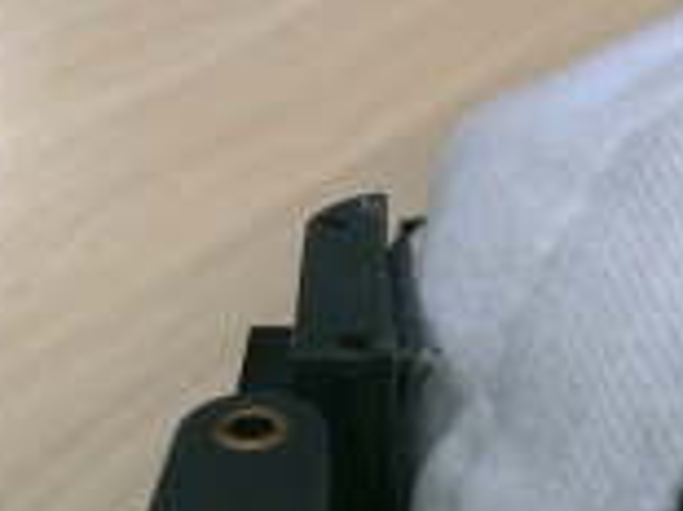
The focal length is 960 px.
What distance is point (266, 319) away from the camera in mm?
295

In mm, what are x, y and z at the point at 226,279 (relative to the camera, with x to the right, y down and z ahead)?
(-36, 7, 306)

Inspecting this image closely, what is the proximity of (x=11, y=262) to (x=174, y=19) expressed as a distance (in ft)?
0.417

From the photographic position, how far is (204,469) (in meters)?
0.070

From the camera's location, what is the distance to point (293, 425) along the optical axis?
7.4 cm

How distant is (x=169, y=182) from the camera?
1.093 ft

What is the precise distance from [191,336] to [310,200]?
0.207 feet

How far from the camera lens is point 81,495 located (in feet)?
0.869

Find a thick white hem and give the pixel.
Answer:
(588,319)

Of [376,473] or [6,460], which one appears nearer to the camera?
[376,473]

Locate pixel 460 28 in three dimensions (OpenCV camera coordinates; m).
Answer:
(0.047, -0.089, 0.369)

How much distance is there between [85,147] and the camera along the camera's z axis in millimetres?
347

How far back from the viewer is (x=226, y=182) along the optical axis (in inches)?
13.03

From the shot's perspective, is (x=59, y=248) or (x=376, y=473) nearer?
(x=376, y=473)

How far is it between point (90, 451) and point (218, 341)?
0.048 metres

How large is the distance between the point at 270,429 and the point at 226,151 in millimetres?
271

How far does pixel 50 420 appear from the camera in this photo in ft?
0.919
